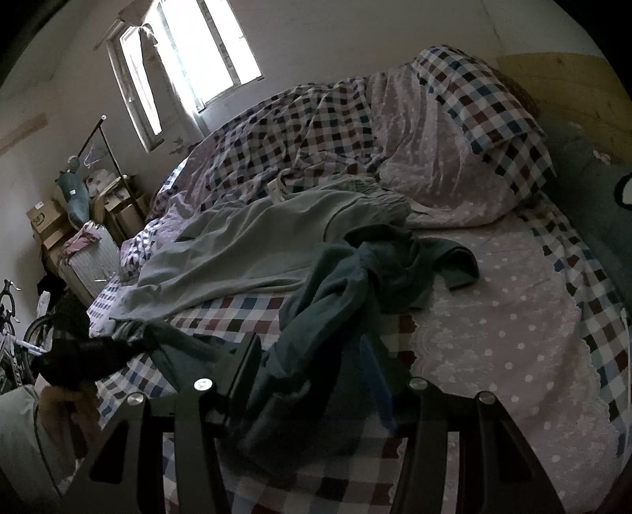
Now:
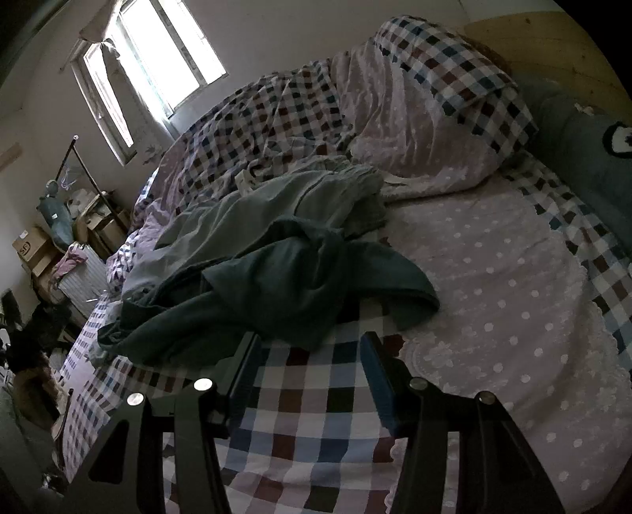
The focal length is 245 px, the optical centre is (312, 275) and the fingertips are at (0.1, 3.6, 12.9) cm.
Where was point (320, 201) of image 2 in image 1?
[352, 220]
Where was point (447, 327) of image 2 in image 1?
[453, 348]
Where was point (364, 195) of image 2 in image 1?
[392, 220]
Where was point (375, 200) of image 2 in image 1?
[401, 225]
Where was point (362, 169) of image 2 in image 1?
[393, 197]
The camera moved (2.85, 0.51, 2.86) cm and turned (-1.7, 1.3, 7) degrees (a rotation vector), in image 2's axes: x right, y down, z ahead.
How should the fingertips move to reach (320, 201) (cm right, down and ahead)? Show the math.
In image 1: (352, 220)
Lens distortion: too large to triangulate
Depth ≈ 31.9 cm
Right of the camera ≈ 1.1 cm
Down from the camera ≈ -10.0 cm
From the fingertips = (right, down, depth) − fingertips = (1.1, -10.0, 31.9) − (0.1, 3.6, 12.9) = (1.0, -13.6, 19.0) cm
Between the fingers? no
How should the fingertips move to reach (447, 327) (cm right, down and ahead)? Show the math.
In image 1: (453, 348)
Lens distortion: too large to triangulate
Depth ≈ 19.5 cm
Right of the camera ≈ 12.3 cm
Down from the camera ≈ 4.7 cm
From the fingertips = (right, down, depth) − fingertips = (12.3, 4.7, 19.5) − (0.1, 3.6, 12.9) = (12.2, 1.1, 6.6) cm
Between the fingers? no
